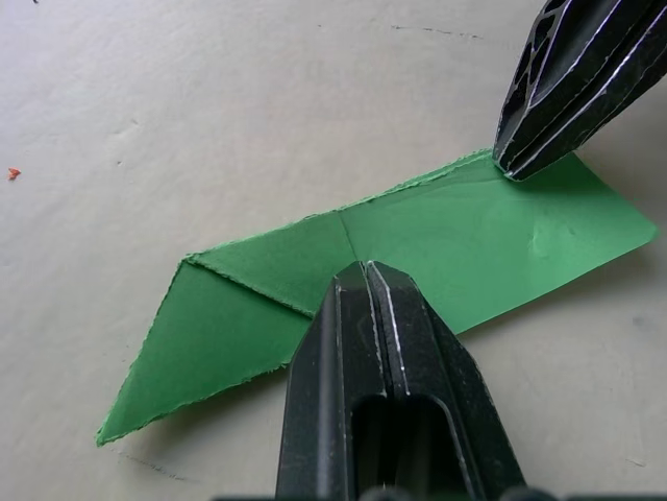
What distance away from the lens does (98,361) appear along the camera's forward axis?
0.318ft

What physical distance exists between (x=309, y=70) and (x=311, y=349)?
0.352 ft

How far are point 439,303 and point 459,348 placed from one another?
0.036m

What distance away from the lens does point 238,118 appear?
13.1cm

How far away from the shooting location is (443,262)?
10.8 centimetres

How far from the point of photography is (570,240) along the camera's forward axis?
113mm

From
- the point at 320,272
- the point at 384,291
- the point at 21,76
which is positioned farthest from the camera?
the point at 21,76

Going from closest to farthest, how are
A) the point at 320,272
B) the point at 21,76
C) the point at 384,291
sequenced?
the point at 384,291
the point at 320,272
the point at 21,76

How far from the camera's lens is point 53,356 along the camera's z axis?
9.8 centimetres

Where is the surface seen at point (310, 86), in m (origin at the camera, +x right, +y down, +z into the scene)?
(-0.008, -0.054, 0.139)

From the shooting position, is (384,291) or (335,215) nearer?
(384,291)

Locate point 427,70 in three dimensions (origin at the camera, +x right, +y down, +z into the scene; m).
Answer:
(0.033, -0.062, 0.145)

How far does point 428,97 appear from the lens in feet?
0.457

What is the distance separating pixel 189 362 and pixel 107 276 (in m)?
0.038

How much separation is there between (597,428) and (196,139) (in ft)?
0.440

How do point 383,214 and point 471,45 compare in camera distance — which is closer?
point 383,214

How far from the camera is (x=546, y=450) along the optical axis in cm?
9.5

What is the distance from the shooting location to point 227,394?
0.092 metres

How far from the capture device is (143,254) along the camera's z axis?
0.360ft

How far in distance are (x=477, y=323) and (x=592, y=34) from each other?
7.5 centimetres

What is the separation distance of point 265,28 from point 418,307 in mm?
125

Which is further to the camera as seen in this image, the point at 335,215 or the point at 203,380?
the point at 335,215

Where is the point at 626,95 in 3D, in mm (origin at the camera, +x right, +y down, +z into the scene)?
(72, -37, 100)
